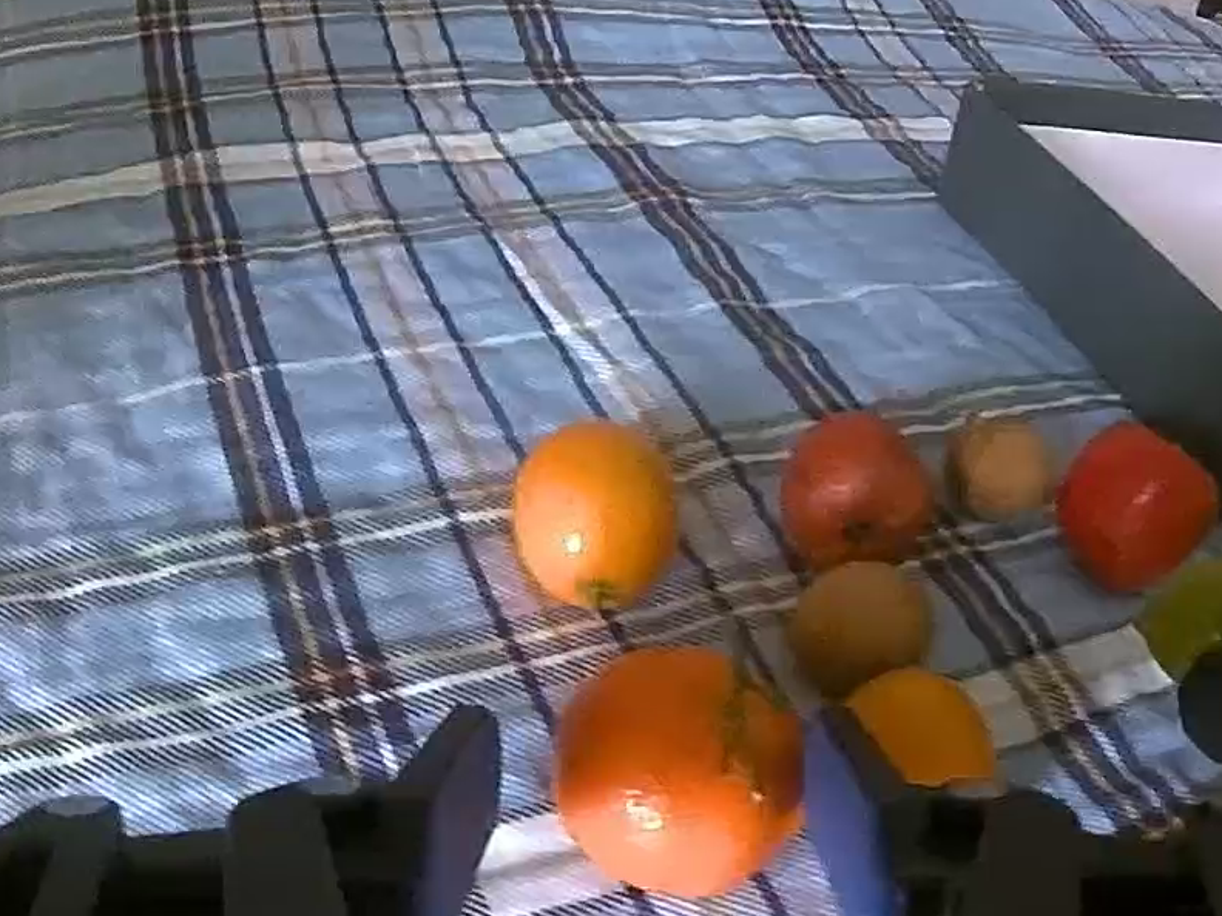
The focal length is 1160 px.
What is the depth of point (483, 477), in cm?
23.3
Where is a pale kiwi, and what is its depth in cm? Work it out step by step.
Location: (999, 468)
Endpoints: (1003, 417), (1003, 521)
Size in pixels = 521 - 417 = 104 px
True size ~ 2.3 cm
Depth = focal length * true size / size in pixels = 1160 * 2.3 / 104 = 25.7 cm
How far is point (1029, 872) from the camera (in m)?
0.085
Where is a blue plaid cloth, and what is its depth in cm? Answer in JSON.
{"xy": [42, 364], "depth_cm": 23.4}
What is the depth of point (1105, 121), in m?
0.357
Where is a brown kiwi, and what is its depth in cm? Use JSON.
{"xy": [860, 626], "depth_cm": 19.8}
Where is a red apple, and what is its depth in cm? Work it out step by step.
Location: (855, 491)
Endpoints: (780, 498), (933, 479)
Size in pixels = sqrt((933 - 780)**2 + (498 - 479)**2) = 154 px
True size ~ 3.1 cm
Depth = focal length * true size / size in pixels = 1160 * 3.1 / 154 = 23.4 cm
